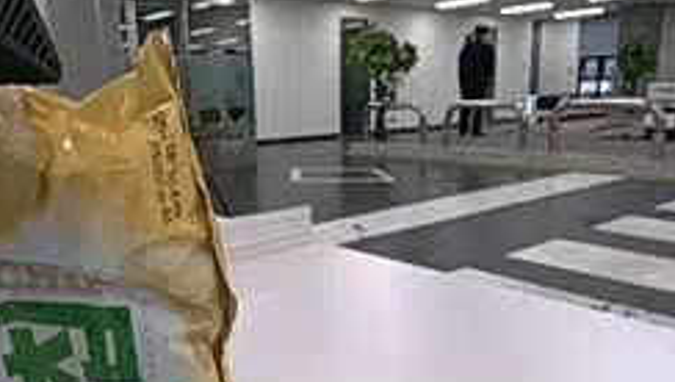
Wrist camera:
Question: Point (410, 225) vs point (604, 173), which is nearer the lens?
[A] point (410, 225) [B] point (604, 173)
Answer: [A] point (410, 225)

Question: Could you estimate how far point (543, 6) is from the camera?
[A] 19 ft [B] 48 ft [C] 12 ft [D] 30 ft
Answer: [D] 30 ft

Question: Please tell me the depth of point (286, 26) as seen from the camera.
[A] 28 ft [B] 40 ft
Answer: [A] 28 ft

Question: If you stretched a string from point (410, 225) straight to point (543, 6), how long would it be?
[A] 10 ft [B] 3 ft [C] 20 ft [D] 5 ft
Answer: [C] 20 ft

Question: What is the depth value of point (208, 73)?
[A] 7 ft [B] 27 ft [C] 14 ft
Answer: [B] 27 ft

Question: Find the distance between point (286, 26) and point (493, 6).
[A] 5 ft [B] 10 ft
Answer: [B] 10 ft

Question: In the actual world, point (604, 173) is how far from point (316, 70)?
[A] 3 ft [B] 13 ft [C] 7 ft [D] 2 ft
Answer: [B] 13 ft

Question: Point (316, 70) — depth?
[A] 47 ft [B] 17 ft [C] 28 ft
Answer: [C] 28 ft

